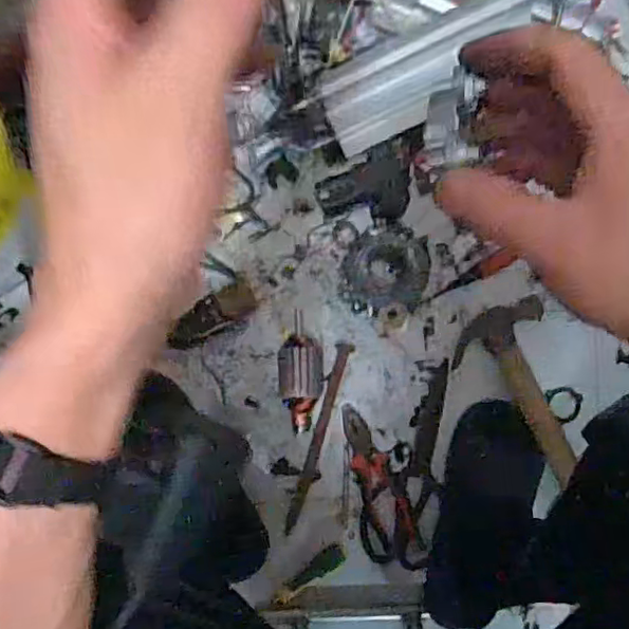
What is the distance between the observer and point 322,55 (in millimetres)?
833

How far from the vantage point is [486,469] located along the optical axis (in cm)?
75.9

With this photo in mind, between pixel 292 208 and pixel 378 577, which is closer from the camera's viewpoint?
pixel 378 577

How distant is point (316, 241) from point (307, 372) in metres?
0.167

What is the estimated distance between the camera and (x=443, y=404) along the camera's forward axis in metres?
0.786

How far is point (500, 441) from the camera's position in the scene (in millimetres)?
764

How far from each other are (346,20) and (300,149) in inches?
6.10

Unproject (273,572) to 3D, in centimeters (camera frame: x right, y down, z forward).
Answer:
(-5.1, 31.9, 72.6)

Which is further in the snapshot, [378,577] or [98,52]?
[378,577]

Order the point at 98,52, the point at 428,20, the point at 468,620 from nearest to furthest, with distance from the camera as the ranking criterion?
the point at 98,52 → the point at 468,620 → the point at 428,20

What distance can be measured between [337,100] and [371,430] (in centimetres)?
40.4

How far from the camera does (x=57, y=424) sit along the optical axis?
0.697 feet

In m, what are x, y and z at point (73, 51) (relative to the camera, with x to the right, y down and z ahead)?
(-0.067, -0.071, 0.194)

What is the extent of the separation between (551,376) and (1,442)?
0.735m

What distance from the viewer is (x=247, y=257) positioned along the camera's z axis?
0.809m

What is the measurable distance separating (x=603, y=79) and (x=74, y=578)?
0.291 meters

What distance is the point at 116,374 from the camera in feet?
0.716

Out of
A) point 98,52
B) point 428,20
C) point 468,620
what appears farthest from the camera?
point 428,20

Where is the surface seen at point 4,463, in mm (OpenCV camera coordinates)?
(-107, 52, 210)

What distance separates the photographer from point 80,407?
21.5 centimetres

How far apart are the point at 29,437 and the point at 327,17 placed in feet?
2.425

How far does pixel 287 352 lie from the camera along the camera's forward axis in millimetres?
768
